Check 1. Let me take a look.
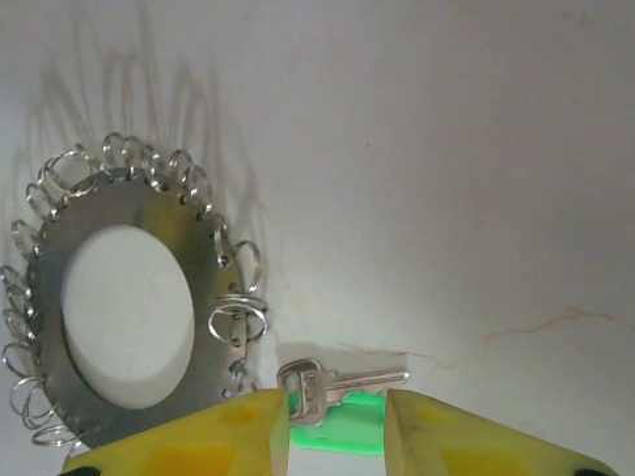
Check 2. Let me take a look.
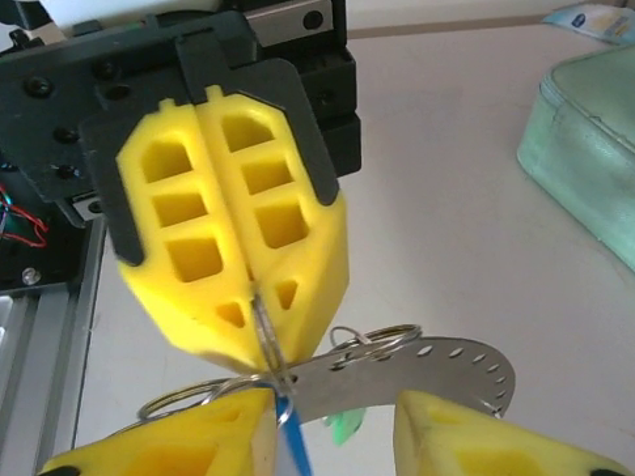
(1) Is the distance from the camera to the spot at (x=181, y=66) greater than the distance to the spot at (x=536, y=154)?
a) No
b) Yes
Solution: a
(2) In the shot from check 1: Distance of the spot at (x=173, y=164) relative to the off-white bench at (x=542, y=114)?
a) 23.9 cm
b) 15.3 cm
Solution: b
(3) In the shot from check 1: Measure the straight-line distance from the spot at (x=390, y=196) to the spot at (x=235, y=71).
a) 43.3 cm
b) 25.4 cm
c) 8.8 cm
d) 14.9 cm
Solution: c
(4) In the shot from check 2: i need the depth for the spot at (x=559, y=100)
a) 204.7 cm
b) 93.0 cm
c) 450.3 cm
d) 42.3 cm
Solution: d
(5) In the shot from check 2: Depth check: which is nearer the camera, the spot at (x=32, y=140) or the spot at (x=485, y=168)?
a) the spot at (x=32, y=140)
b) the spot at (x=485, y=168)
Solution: a
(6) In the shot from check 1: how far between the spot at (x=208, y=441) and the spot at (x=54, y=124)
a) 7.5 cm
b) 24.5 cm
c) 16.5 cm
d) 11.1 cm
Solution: b
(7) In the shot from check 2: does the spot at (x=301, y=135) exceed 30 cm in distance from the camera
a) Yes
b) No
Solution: b
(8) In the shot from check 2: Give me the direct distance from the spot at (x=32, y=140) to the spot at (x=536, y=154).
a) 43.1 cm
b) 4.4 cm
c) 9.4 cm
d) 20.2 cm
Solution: a
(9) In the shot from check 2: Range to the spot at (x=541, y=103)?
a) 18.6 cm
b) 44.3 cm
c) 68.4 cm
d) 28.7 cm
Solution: b
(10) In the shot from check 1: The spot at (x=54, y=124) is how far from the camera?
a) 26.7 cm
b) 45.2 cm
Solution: a
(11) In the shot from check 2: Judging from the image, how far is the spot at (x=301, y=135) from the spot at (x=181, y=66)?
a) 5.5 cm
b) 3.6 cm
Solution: b
